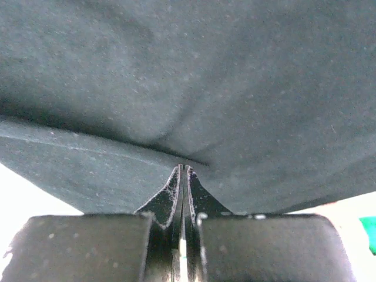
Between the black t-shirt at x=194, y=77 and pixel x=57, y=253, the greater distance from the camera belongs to the black t-shirt at x=194, y=77.
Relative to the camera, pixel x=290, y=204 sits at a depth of 7.3 inches.
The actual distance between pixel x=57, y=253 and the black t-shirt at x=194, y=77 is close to 4.5 inches.
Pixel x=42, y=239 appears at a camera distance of 1.3 inches.
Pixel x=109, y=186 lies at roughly 6.8 inches from the camera.
